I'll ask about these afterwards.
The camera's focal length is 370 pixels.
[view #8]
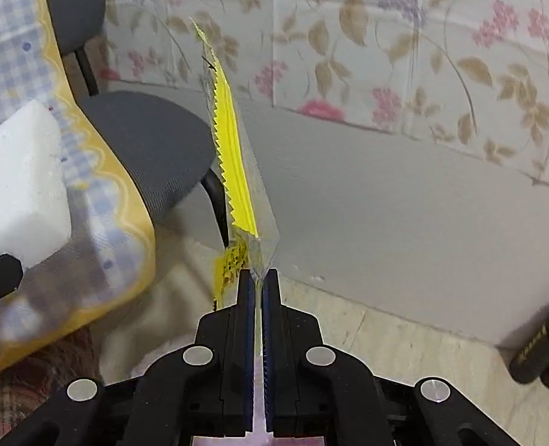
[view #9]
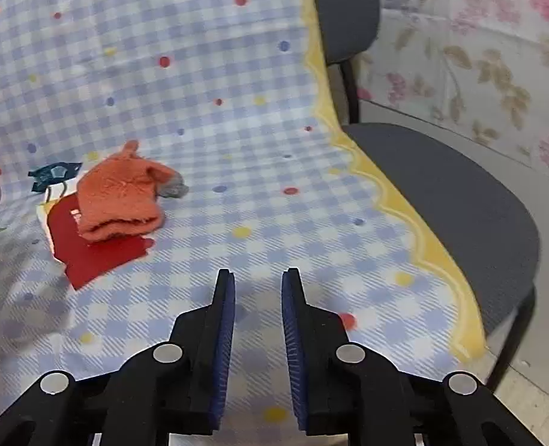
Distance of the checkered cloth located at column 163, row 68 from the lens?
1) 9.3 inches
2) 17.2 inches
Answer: 2
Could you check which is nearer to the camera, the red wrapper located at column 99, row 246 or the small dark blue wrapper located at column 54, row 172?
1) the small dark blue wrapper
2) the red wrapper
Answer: 2
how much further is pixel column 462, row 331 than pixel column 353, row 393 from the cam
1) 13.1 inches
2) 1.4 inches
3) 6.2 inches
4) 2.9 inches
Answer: 3
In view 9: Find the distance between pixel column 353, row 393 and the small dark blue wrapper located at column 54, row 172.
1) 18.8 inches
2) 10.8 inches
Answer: 1
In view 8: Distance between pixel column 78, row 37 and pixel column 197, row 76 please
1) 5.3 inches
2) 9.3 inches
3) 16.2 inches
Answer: 2
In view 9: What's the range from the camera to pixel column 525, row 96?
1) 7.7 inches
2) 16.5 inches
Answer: 2
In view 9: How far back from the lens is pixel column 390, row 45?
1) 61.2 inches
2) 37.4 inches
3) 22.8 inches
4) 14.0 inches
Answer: 3
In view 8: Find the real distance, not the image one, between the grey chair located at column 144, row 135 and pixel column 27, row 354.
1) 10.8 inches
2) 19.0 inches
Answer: 1
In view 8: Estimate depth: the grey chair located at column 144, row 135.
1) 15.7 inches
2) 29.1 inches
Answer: 1
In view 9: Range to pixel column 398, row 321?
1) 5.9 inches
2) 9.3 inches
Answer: 2
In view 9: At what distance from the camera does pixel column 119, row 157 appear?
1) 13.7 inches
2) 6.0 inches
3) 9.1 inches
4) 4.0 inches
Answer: 1
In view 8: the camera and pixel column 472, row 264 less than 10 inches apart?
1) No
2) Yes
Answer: 1
